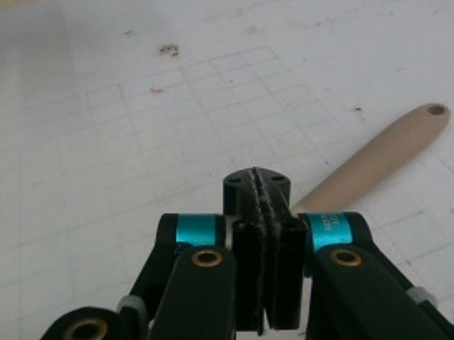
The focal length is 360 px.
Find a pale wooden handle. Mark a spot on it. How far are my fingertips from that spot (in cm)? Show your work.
Where the fingertips would meet: pixel (244, 208), depth ≈ 11.2 cm
Pale wooden handle: pixel (401, 142), depth ≈ 18.5 cm
Forward = object depth − fingertip depth = 18.5 − 11.2 = 7.3 cm
Right of the fingertips ≈ 8.7 cm
Down from the fingertips ≈ -3.0 cm
Distance = √(forward² + right² + down²) = √(7.3² + 8.7² + (-3.0)²) = 11.7 cm
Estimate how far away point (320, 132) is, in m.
0.216
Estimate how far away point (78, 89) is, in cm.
26.8
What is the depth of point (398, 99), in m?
0.231
